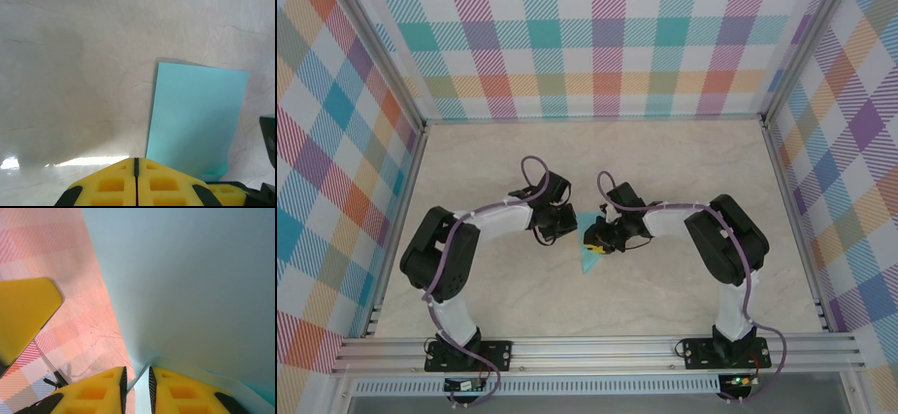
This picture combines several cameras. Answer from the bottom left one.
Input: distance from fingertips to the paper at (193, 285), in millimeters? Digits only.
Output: 60
